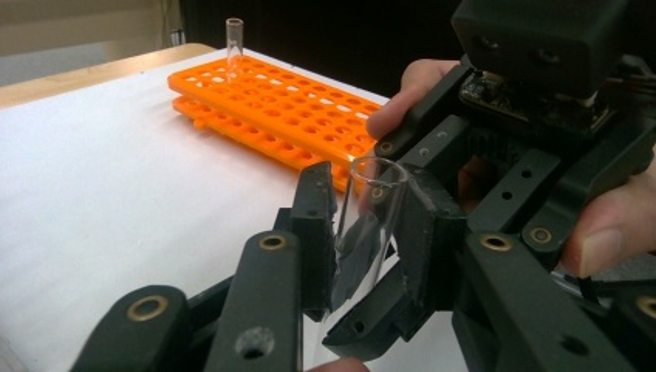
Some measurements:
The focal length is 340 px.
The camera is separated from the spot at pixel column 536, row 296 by 5 centimeters.
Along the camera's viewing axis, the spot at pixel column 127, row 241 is 24 centimeters out.
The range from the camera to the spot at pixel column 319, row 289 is 8 centimeters.
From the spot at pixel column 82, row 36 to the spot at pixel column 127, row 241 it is 164 centimeters.
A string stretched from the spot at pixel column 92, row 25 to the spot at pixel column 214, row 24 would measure 56 centimeters.
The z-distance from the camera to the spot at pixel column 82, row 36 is 143 centimeters.
